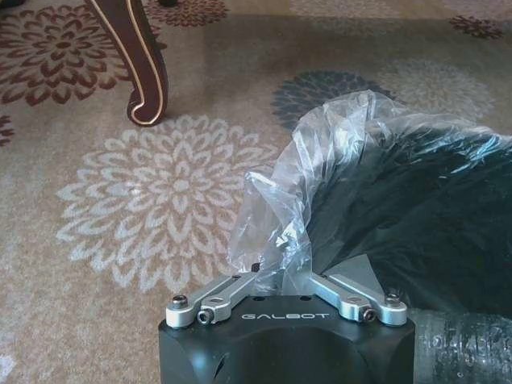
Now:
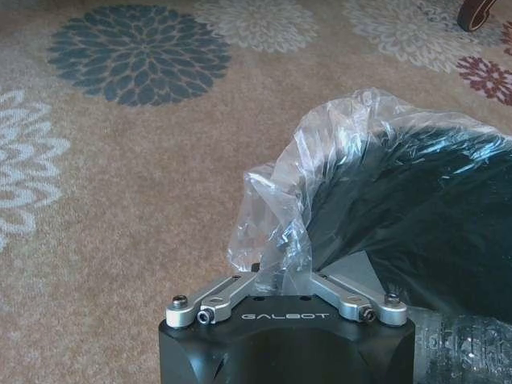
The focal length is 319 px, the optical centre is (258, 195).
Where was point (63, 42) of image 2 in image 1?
[280, 98]
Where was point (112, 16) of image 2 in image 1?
[314, 80]
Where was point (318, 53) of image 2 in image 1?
[496, 125]
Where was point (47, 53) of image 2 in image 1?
[271, 107]
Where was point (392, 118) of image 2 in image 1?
moved
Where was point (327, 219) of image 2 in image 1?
moved
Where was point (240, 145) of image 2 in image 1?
hidden
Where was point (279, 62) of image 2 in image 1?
hidden
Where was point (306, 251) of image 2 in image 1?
moved
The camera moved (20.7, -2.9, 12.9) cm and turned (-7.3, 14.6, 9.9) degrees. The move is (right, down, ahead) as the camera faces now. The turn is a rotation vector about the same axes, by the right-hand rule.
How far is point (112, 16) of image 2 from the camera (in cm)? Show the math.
In image 1: (314, 80)
Lens distortion: small
Corrected for the turn = (314, 80) rotated by (7.3, -14.6, -9.9) degrees = (208, 31)
Parallax in x = 208 − 112 = 96 px
Pixels from centre = 208 − 258 = -50 px
Depth = (focal length × move right − pixels from centre × move ahead) / parallax = (319 × 20.7 − (-50) × 12.9) / 96 = (6603.3 − (-645)) / 96 = 7248.3 / 96 = 75.5 cm
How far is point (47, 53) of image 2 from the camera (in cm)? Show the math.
In image 1: (271, 107)
Lens distortion: small
Corrected for the turn = (271, 107) rotated by (7.3, -14.6, -9.9) degrees = (167, 64)
Parallax in x = 167 − 47 = 120 px
Pixels from centre = 167 − 258 = -91 px
Depth = (focal length × move right − pixels from centre × move ahead) / parallax = (319 × 20.7 − (-91) × 12.9) / 120 = (6603.3 − (-1173.9)) / 120 = 7777.2 / 120 = 64.8 cm
